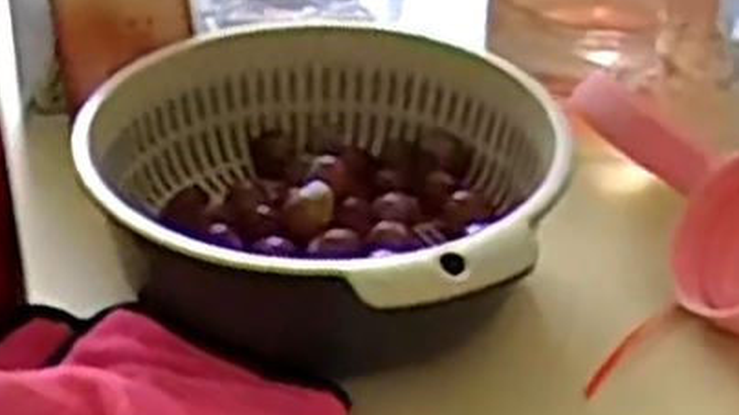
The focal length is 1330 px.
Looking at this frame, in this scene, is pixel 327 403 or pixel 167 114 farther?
pixel 167 114

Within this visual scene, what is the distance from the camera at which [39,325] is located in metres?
0.58

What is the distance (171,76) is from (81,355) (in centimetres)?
16.6

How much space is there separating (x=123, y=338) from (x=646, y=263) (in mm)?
277

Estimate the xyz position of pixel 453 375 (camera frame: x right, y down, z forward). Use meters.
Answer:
(0.037, 0.074, 0.595)

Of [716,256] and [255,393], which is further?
[716,256]

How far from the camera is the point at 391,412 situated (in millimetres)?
609

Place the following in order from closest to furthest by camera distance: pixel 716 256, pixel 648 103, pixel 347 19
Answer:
pixel 716 256, pixel 648 103, pixel 347 19

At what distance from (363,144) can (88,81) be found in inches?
6.17

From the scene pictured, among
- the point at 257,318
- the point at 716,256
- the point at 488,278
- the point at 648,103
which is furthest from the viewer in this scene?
the point at 648,103

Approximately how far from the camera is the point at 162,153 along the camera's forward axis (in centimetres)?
68.1

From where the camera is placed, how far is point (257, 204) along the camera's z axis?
0.65 metres

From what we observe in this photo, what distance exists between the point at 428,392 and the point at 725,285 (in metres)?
0.16

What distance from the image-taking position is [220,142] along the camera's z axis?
713 millimetres

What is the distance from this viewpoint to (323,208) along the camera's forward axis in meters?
0.64

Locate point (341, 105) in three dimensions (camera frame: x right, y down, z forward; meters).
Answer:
(-0.015, -0.056, 0.733)

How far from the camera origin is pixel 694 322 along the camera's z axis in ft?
1.99

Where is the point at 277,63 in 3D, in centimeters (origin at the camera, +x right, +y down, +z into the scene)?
(-4.9, -7.7, 70.8)

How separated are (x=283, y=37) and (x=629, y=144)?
0.19 metres

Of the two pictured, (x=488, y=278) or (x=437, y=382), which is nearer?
(x=488, y=278)

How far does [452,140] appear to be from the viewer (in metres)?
0.72

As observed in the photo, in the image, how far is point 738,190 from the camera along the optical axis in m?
0.66
